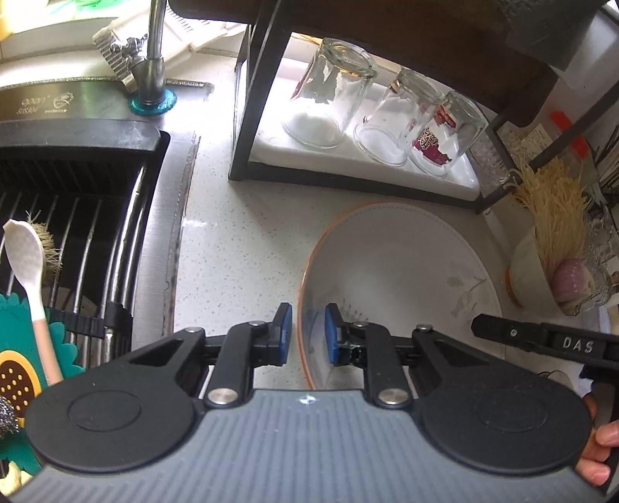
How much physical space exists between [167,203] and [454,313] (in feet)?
0.781

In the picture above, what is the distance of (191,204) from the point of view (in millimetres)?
189

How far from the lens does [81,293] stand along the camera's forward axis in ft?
0.652

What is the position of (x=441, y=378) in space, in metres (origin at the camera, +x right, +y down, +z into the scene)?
(0.034, 0.035, 0.063)

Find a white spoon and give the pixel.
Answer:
(27, 263)

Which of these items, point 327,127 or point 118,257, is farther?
point 327,127

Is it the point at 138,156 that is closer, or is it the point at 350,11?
the point at 350,11

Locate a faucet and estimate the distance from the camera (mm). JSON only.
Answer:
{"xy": [153, 58], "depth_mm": 174}

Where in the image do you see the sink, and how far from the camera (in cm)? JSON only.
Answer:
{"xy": [77, 216], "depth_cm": 22.0}

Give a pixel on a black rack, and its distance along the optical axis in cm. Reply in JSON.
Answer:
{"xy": [248, 116], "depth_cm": 15.5}

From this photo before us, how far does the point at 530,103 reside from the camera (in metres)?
0.244

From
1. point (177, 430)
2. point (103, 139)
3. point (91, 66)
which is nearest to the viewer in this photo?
point (177, 430)

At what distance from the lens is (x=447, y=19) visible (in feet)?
0.548

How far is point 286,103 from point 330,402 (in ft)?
0.791

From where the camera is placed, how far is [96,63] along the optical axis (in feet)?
0.677

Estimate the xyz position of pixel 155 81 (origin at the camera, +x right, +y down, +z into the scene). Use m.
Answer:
(-0.129, -0.137, 0.194)

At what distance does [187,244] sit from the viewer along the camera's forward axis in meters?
0.177

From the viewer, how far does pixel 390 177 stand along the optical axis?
0.249 metres

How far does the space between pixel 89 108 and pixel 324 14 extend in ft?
0.714

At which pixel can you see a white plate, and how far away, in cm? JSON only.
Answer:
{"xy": [402, 279], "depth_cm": 21.3}

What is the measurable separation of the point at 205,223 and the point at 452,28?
10.11 inches

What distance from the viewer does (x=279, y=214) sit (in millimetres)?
212
